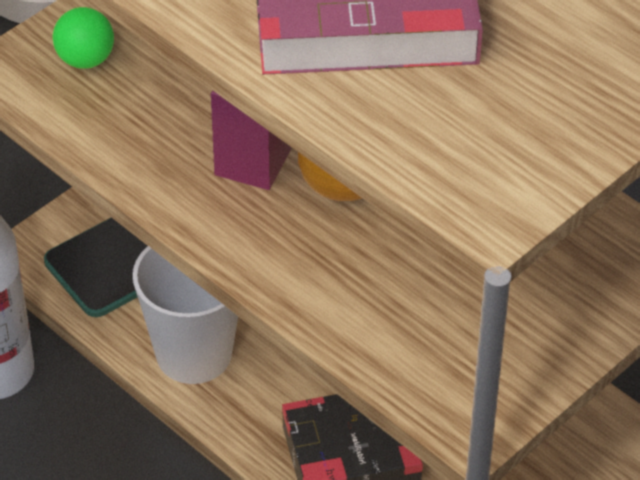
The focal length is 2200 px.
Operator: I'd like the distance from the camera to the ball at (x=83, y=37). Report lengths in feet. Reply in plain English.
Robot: Looks like 5.0 feet.
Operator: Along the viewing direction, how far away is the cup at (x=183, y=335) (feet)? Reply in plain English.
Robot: About 5.1 feet.
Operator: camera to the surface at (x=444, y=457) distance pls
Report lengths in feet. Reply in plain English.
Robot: Close to 4.4 feet.
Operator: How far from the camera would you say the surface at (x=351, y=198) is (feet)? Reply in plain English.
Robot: Depth: 4.7 feet.
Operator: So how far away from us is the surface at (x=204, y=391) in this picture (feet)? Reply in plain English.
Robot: Approximately 5.3 feet.
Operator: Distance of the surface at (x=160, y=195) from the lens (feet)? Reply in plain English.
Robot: Looks like 4.8 feet.
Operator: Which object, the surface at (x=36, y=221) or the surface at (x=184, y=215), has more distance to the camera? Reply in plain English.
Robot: The surface at (x=36, y=221), by depth.
